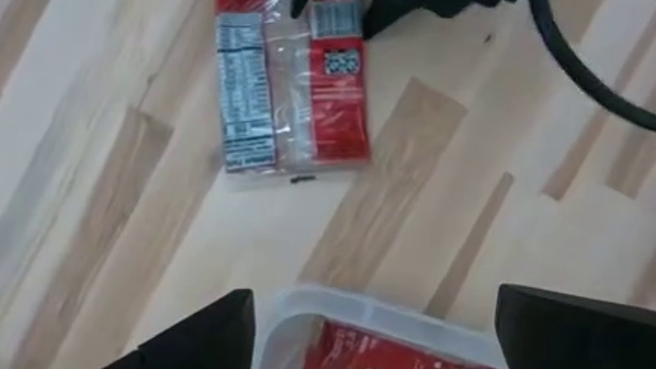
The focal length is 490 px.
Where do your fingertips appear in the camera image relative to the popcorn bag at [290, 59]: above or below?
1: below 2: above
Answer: 1
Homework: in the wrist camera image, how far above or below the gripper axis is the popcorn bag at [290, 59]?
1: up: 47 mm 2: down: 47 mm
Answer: 1
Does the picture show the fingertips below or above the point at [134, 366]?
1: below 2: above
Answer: 2
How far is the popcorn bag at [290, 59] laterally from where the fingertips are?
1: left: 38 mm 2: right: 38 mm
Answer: 1
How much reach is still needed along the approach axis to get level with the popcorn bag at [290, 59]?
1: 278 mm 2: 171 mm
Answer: 1
